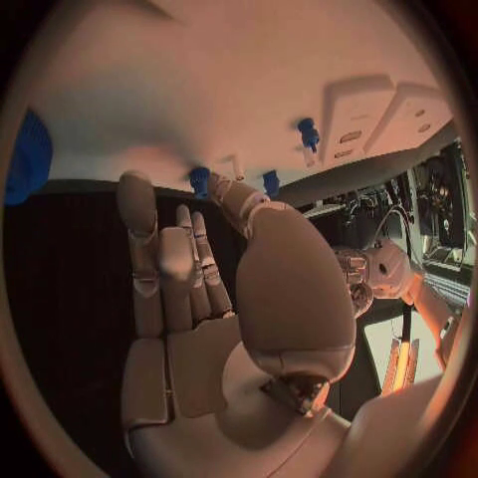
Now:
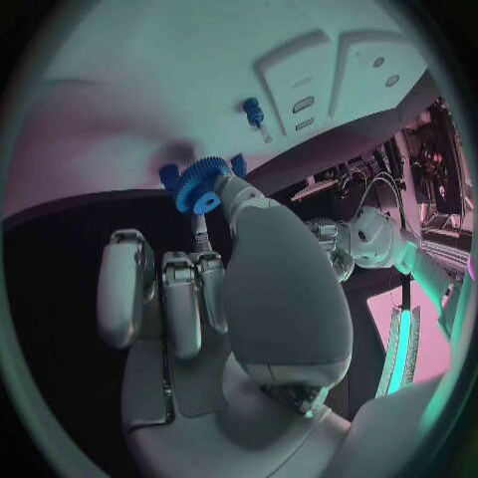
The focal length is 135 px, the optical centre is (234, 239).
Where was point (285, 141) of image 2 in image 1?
[320, 166]
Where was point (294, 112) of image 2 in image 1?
[341, 141]
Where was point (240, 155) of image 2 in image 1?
[274, 172]
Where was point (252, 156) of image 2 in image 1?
[285, 175]
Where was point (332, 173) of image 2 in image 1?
[340, 198]
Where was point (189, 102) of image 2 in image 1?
[251, 102]
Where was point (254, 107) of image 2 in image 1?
[310, 128]
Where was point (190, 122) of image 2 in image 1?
[242, 127]
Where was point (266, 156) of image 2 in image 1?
[295, 177]
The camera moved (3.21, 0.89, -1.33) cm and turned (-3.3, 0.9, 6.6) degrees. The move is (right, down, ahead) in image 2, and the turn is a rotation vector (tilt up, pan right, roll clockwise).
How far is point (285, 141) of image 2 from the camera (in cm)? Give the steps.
Same point in image 1: (320, 166)
Lens distortion: too large to triangulate
Depth by eye ≈ 17.4 cm
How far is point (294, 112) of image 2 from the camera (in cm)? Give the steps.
Same point in image 1: (341, 141)
Lens distortion: too large to triangulate
Depth by eye ≈ 10.3 cm
